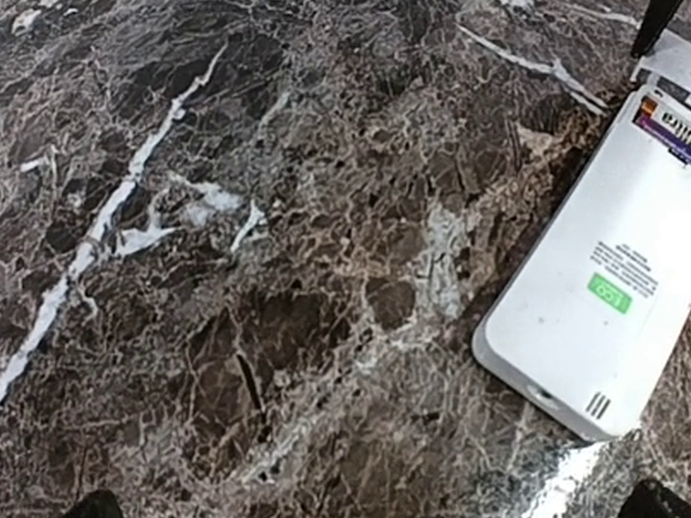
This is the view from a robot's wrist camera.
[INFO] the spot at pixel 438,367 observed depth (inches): 6.8
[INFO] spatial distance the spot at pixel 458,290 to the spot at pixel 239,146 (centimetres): 8.9
